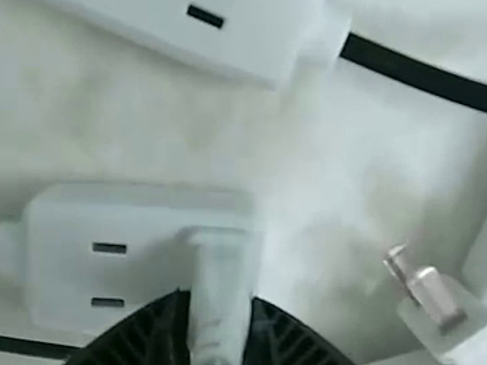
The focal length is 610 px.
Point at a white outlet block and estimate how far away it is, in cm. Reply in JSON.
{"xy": [94, 252], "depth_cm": 12.1}
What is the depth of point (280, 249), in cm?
12.6
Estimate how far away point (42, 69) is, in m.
0.11
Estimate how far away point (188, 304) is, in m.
0.12
